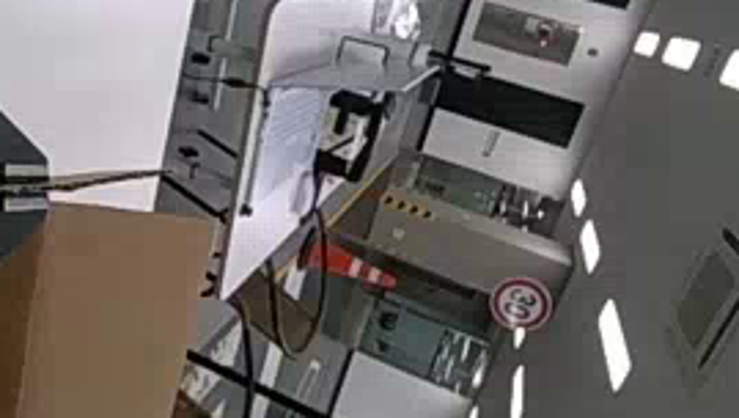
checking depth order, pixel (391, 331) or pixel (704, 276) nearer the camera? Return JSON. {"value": "pixel (704, 276)"}
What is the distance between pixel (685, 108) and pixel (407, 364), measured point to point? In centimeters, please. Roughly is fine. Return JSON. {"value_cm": 849}
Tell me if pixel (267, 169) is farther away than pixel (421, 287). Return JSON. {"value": false}
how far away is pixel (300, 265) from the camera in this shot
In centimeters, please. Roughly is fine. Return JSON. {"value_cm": 501}
